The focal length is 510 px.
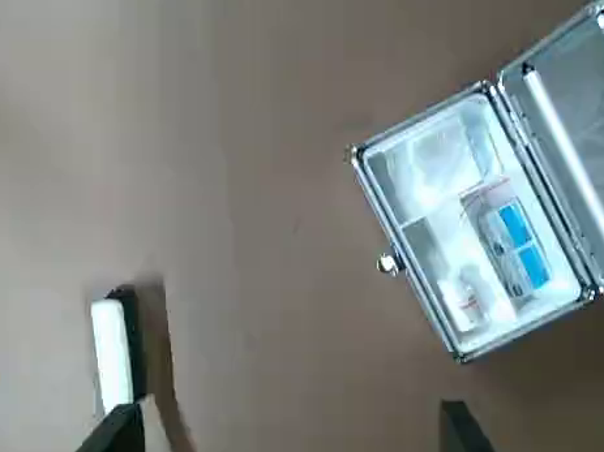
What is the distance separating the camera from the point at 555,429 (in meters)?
0.619

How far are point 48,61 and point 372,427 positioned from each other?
62.7 cm

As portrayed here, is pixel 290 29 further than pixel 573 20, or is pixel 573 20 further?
pixel 290 29

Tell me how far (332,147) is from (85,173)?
319 millimetres

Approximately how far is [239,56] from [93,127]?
8.20 inches

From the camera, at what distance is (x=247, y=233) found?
0.644 metres

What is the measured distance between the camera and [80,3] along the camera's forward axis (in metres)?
0.653

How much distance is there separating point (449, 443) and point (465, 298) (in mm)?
421

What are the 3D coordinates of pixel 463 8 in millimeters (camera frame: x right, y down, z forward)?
(199, -268, 611)

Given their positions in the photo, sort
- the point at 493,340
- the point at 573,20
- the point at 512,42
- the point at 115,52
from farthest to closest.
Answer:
the point at 115,52 > the point at 512,42 > the point at 493,340 > the point at 573,20

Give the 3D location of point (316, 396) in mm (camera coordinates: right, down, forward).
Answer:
(19, 219, 644)

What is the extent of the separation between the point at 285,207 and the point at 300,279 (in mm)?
93

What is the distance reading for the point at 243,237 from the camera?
25.39 inches

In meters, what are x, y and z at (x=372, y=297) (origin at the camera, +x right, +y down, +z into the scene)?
(0.089, 0.090, 0.633)

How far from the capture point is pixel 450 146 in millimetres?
518

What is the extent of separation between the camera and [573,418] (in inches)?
24.26

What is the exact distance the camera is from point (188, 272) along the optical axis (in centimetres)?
65.3

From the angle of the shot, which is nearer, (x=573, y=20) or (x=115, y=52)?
(x=573, y=20)

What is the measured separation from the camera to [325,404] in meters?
0.643

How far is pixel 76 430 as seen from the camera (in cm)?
67.4

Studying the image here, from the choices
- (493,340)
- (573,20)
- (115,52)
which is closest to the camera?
(573,20)

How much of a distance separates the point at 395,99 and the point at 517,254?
23.8 cm
